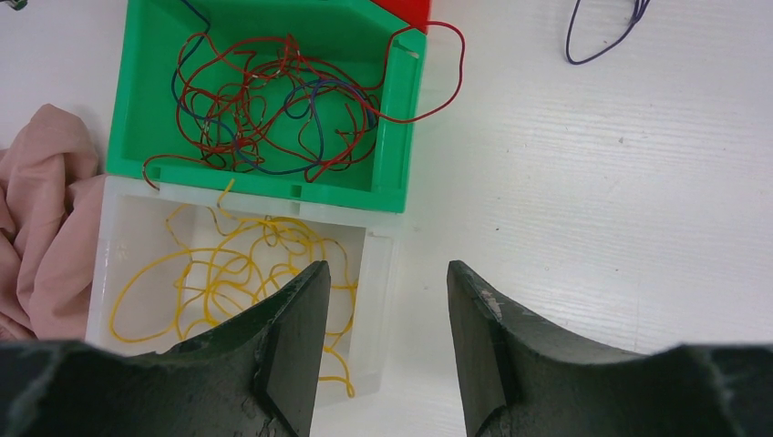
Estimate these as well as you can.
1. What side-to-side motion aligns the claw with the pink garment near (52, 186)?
Left 24.5cm
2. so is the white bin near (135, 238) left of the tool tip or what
Yes
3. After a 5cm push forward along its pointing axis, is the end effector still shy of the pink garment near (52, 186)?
Yes
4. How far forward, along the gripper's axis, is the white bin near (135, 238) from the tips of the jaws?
Approx. 7.2cm
